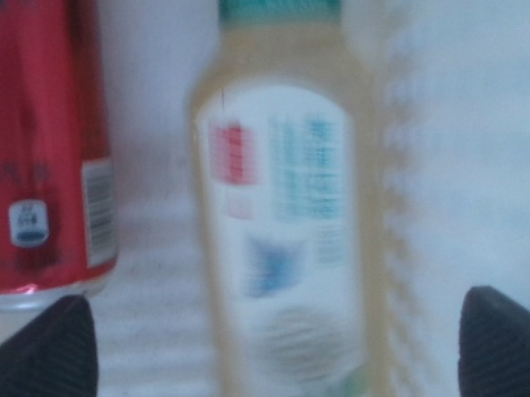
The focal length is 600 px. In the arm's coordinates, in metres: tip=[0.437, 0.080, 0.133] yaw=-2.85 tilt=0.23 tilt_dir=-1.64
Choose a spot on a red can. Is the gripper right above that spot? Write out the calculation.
Red can: pixel (13, 120)
Going straight down, the gripper lands at: (256, 266)
Error right in the image ≈ -0.067 m
Error up in the image ≈ 0.044 m
Image right, in the arm's axes = (cos(yaw), sin(yaw)) = (cos(-2.85), sin(-2.85)) = (-0.958, -0.287)
Image up, in the arm's axes = (-sin(yaw), cos(yaw)) = (0.287, -0.958)
Move = error right * image right + error up * image up = -0.067 * (-0.958, -0.287) + 0.044 * (0.287, -0.958) = (0.077, -0.023) m
New position = tip + move = (0.437, 0.080) + (0.077, -0.023) = (0.514, 0.057) m
Length of the move = sqrt(0.077^2 + (-0.023)^2) = 0.080 m
Lined up (within 0.02 m)? 0.080 >= 0.02, so no
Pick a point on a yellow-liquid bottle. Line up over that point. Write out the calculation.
Yellow-liquid bottle: pixel (284, 198)
Going straight down, the gripper lands at: (256, 266)
Error right in the image ≈ 0.008 m
Error up in the image ≈ 0.020 m
Image right, in the arm's axes = (cos(yaw), sin(yaw)) = (cos(-2.85), sin(-2.85)) = (-0.958, -0.287)
Image up, in the arm's axes = (-sin(yaw), cos(yaw)) = (0.287, -0.958)
Move = error right * image right + error up * image up = 0.008 * (-0.958, -0.287) + 0.020 * (0.287, -0.958) = (-0.002, -0.021) m
New position = tip + move = (0.437, 0.080) + (-0.002, -0.021) = (0.435, 0.059) m
Length of the move = sqrt((-0.002)^2 + (-0.021)^2) = 0.021 m
Lined up before moving (within 0.02 m)? 0.021 >= 0.02, so no
